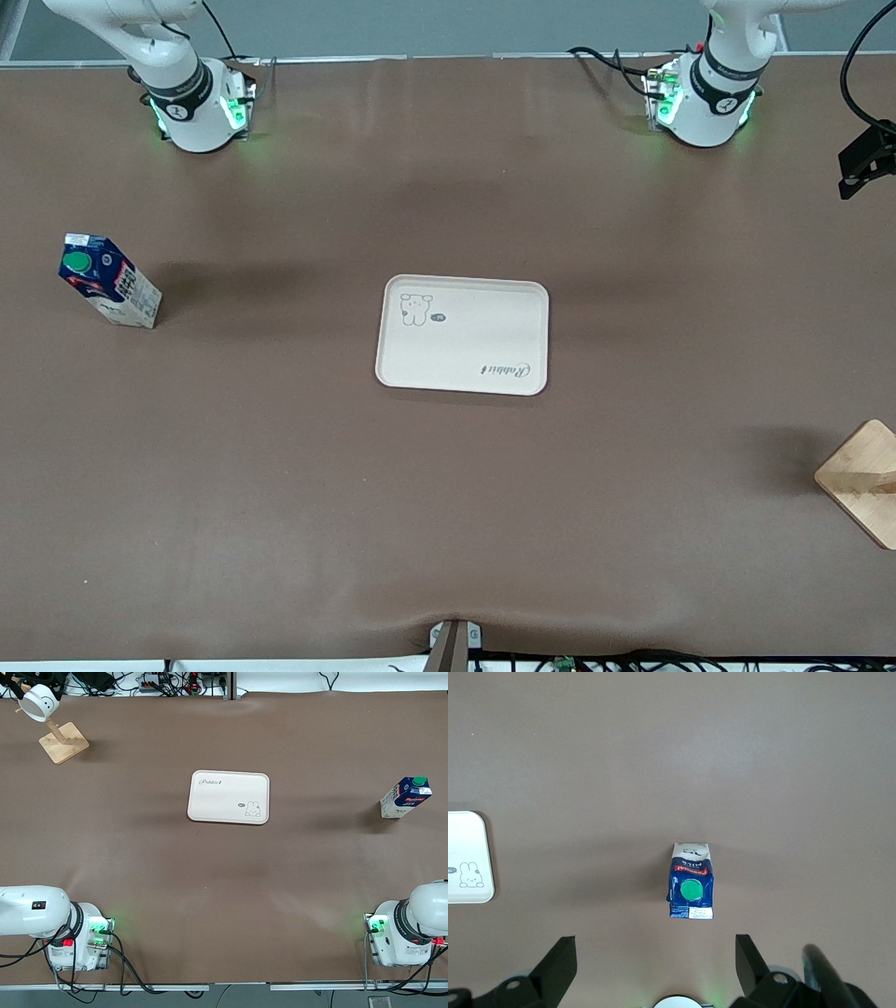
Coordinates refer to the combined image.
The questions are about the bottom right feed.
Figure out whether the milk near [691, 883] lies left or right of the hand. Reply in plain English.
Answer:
Easy: right.
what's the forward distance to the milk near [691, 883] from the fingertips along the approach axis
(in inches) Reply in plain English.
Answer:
That'd be 10.5 inches.
